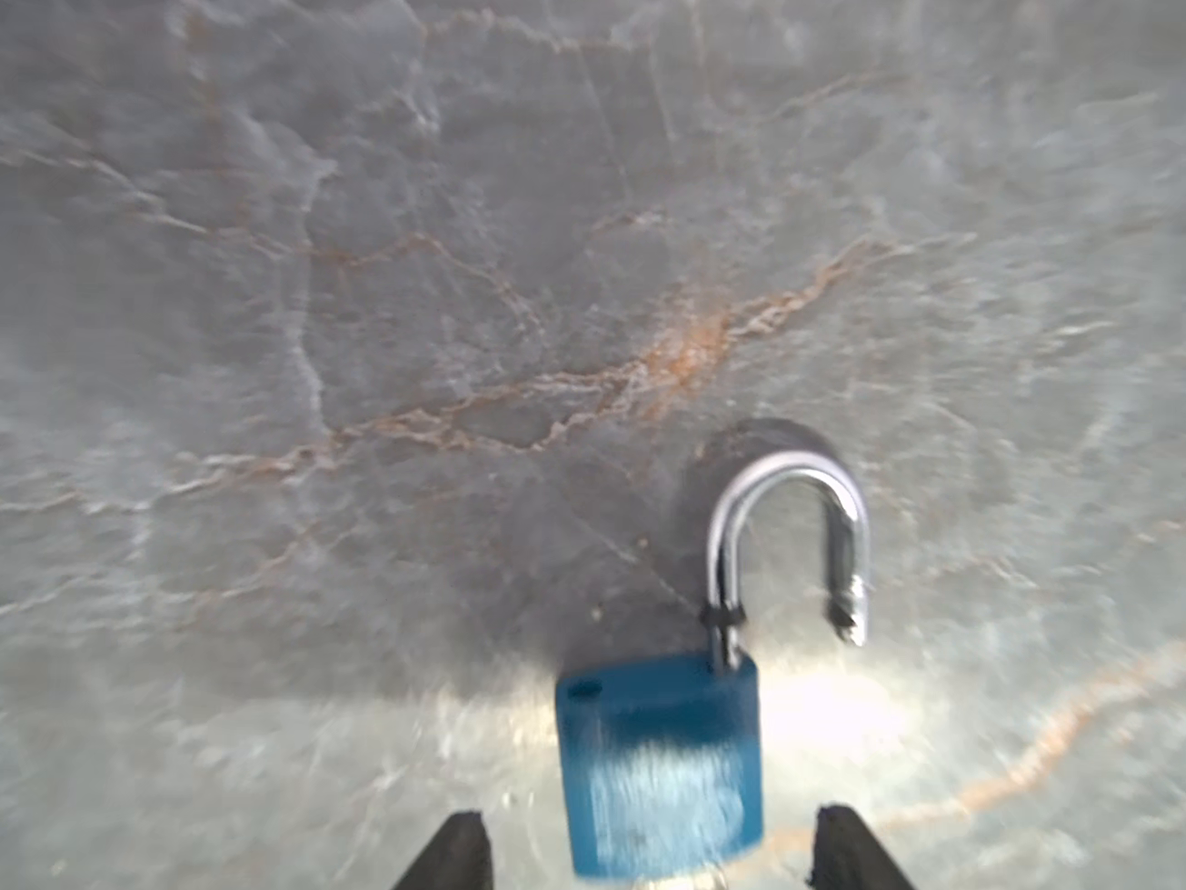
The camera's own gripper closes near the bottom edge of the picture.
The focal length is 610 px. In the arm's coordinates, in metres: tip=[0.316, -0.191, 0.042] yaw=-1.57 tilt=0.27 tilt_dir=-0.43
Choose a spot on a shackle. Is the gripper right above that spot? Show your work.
Shackle: at (726, 554)
Spot straight below the gripper: (624, 786)
Gap right in the image: about 0.020 m
Gap up in the image: about 0.037 m
Image right, in the arm's axes = (cos(yaw), sin(yaw)) = (cos(-1.57), sin(-1.57)) = (0.001, -1.000)
Image up, in the arm's axes = (-sin(yaw), cos(yaw)) = (1.000, 0.001)
Move = gap right * image right + gap up * image up = 0.020 * (0.001, -1.000) + 0.037 * (1.000, 0.001) = (0.037, -0.020) m
Target = tip + move = (0.316, -0.191) + (0.037, -0.020) = (0.353, -0.211) m
Length of the move = sqrt(0.037^2 + (-0.020)^2) = 0.042 m
Lined up (within 0.02 m)? 0.042 >= 0.02, so no
